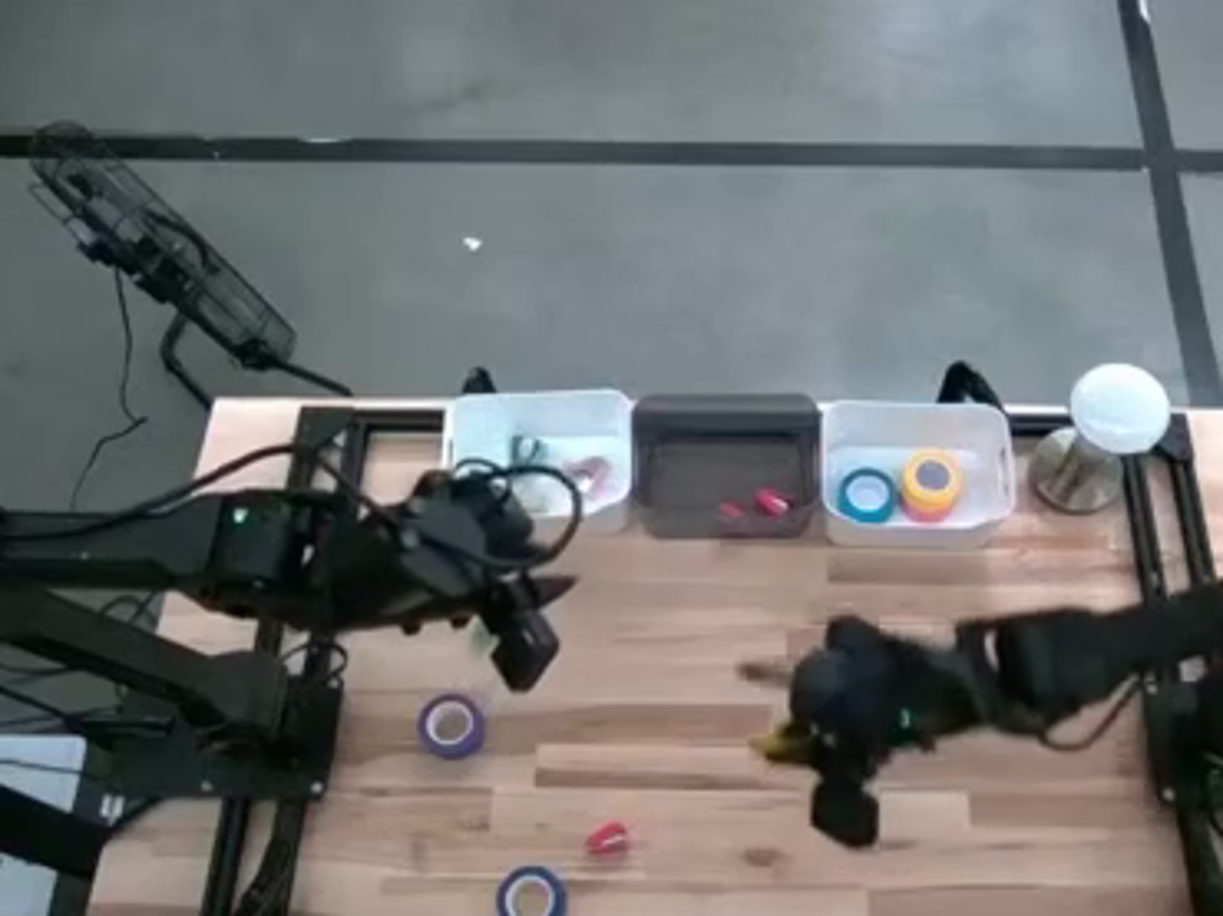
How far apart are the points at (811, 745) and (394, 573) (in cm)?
35.5
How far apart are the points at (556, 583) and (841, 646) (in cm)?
23.3
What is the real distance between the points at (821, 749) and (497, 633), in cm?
27.0
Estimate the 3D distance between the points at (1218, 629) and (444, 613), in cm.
51.6
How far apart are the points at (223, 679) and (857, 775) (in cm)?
53.8
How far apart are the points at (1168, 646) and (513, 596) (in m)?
0.445
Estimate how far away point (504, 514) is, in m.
0.706
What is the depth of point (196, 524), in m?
0.641
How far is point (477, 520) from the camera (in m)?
0.715
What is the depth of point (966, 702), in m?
0.725
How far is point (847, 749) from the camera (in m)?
0.816
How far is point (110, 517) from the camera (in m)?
0.652
